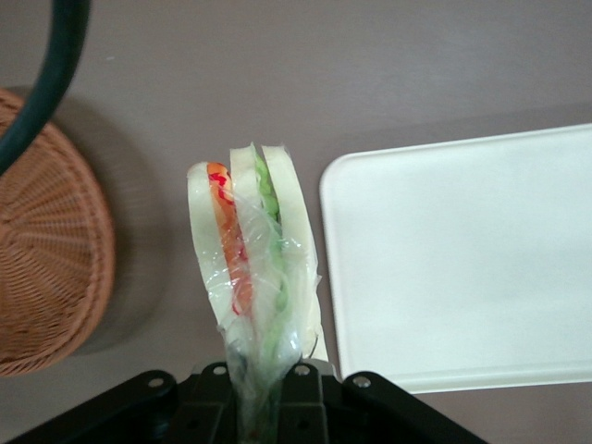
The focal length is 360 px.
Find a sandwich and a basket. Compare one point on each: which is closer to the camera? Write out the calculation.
Sandwich: pixel (252, 268), depth ≈ 14.6 cm
Basket: pixel (51, 268), depth ≈ 37.8 cm
Comparison: 14.6 < 37.8
Closer to the camera: sandwich
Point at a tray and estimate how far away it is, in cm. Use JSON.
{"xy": [462, 268], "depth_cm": 36.6}
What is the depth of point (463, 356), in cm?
38.6
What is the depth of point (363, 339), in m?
0.388
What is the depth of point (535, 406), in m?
0.396
